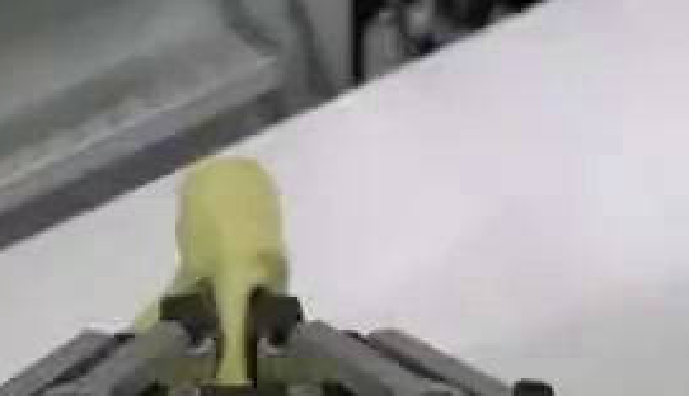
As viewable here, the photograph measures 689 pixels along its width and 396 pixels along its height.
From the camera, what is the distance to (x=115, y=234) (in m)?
0.586

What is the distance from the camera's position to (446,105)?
1.968ft

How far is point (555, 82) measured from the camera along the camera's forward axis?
573 mm

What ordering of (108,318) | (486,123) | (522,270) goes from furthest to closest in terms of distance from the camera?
(486,123), (108,318), (522,270)

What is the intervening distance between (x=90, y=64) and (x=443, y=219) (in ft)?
3.465

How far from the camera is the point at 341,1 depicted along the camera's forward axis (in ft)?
5.138

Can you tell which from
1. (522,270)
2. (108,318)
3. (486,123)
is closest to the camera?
(522,270)

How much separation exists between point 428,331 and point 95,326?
20.2 cm

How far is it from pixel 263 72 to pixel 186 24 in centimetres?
38.4

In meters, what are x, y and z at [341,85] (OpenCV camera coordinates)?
(-0.010, -0.213, 1.593)

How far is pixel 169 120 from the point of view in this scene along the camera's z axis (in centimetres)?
106.7

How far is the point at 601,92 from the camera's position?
1.768 ft

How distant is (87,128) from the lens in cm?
111.8

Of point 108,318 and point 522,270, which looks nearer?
point 522,270

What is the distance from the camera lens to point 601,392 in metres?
0.318

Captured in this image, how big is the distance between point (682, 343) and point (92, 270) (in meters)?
0.356

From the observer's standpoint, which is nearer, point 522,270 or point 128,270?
point 522,270

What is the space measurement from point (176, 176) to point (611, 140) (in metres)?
0.317

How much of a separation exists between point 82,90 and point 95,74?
5.3 centimetres

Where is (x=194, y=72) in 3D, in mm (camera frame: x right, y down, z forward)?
(-220, -184, 1206)

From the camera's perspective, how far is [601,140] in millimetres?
483

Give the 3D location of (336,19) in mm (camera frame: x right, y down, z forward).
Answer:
(-18, -338, 1585)
